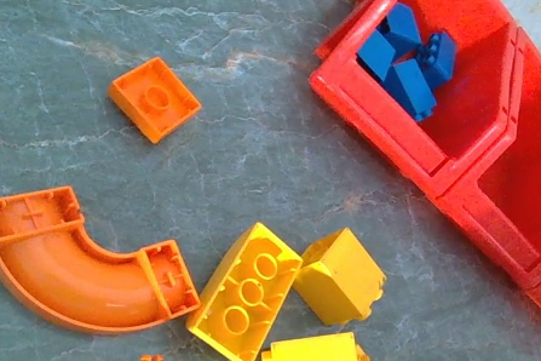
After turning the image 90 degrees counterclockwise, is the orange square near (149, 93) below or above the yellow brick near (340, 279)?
below
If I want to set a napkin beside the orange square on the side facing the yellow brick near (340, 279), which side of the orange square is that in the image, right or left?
right
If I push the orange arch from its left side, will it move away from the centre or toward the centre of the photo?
toward the centre
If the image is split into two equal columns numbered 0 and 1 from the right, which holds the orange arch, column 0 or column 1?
column 1
